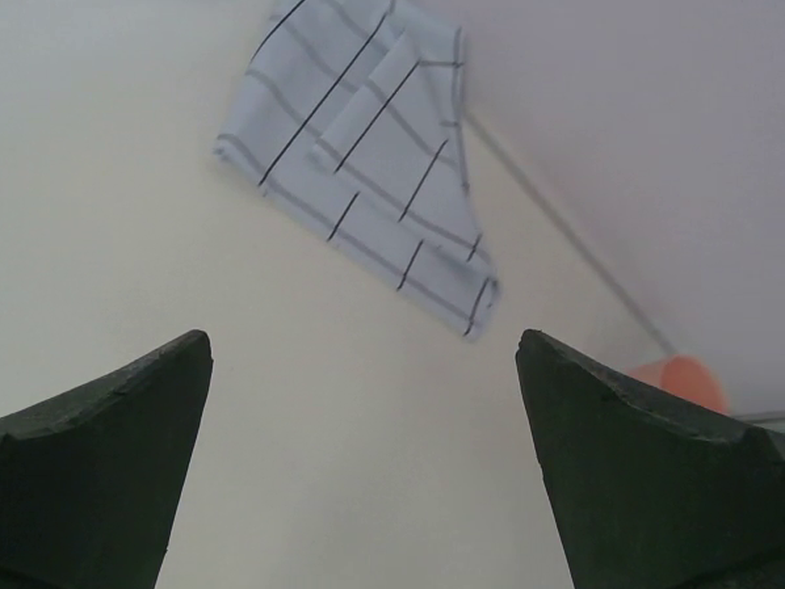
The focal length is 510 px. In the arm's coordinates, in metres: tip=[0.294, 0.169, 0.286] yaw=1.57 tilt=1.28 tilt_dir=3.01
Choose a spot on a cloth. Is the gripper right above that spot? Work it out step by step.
Cloth: at (343, 129)
Where the gripper would land: (222, 421)
Offset right in the image ~ 0.096 m
Offset up in the image ~ 0.296 m
Image right, in the arm's axes = (cos(yaw), sin(yaw)) = (cos(1.57), sin(1.57)) = (0.001, 1.000)
Image up, in the arm's axes = (-sin(yaw), cos(yaw)) = (-1.000, 0.001)
Move = offset right * image right + offset up * image up = 0.096 * (0.001, 1.000) + 0.296 * (-1.000, 0.001) = (-0.296, 0.096) m
New position = tip + move = (0.294, 0.169) + (-0.296, 0.096) = (-0.002, 0.265) m
Distance to move = sqrt((-0.296)**2 + 0.096**2) = 0.311 m
Lined up (within 0.02 m)? 0.311 >= 0.02, so no
